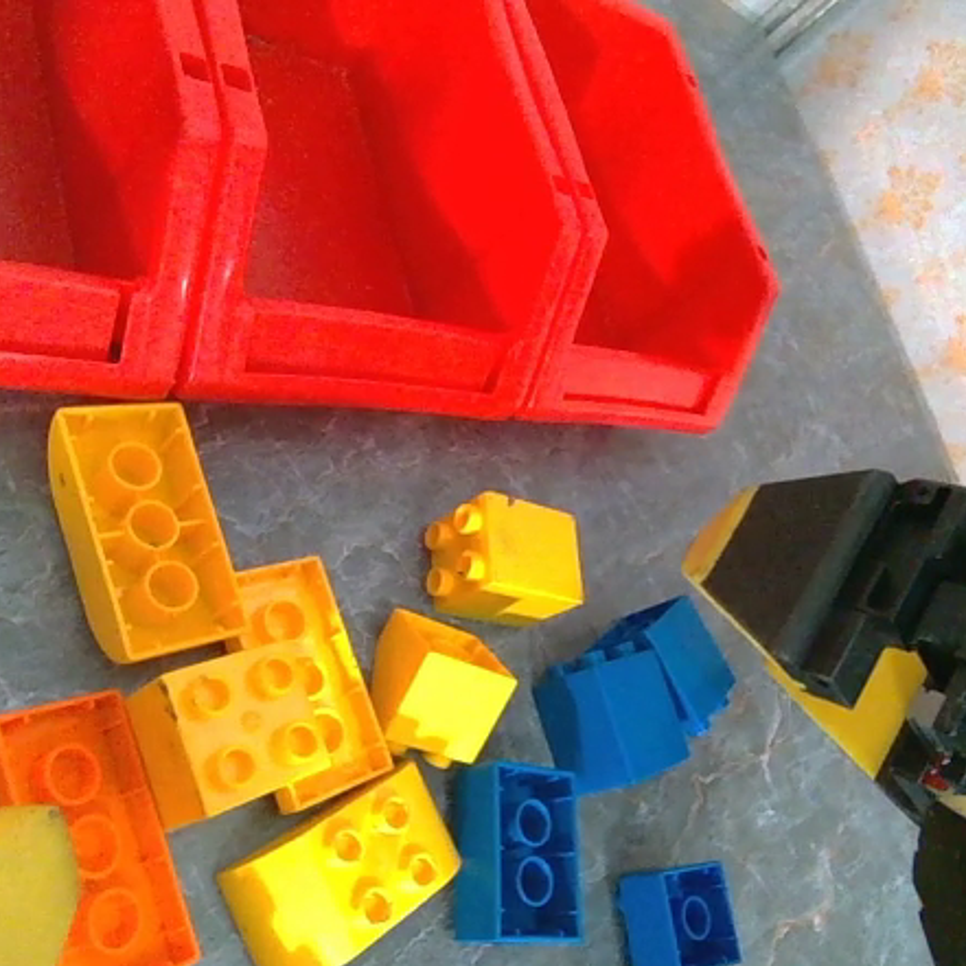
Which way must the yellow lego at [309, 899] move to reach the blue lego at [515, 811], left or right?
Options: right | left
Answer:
right
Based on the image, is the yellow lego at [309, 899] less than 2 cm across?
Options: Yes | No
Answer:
No
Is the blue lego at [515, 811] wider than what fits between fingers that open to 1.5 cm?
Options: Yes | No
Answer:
Yes
